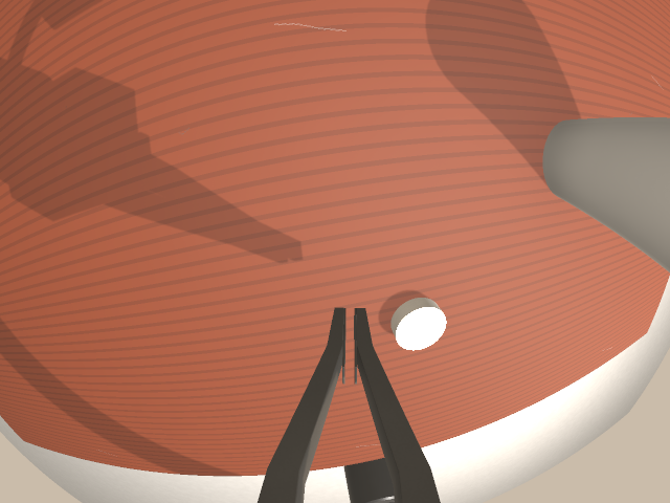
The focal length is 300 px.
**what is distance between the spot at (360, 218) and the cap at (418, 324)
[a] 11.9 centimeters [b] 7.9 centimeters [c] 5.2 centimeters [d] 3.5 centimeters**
b

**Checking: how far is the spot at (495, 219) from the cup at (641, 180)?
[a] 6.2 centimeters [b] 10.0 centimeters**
b

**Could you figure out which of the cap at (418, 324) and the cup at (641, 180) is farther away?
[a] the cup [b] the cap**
b

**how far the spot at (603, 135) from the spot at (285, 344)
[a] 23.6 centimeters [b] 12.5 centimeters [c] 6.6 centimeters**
a

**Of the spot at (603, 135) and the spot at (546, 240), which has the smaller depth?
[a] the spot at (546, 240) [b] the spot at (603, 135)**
b

